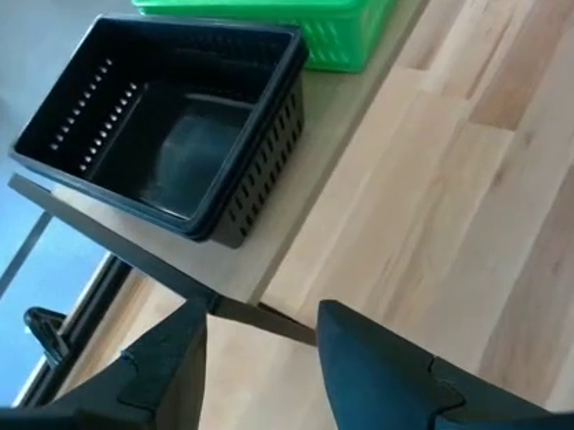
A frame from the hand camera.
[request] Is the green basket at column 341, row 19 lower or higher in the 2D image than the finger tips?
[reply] The green basket at column 341, row 19 is higher in the 2D image.
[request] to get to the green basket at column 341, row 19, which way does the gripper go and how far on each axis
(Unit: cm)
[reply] In the end effector's own frame, reaching the green basket at column 341, row 19 takes a move of 4.6 cm right, 8.6 cm up and 15.2 cm forward.
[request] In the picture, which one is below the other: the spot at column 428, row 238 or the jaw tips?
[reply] In the picture, the jaw tips are below the spot at column 428, row 238.
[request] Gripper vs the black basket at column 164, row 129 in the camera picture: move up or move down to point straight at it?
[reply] For the jaws to point directly at the black basket at column 164, row 129, the camera frame direction is up.
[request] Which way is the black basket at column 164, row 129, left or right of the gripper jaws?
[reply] The lateral correction needed for the black basket at column 164, row 129 is to the left.
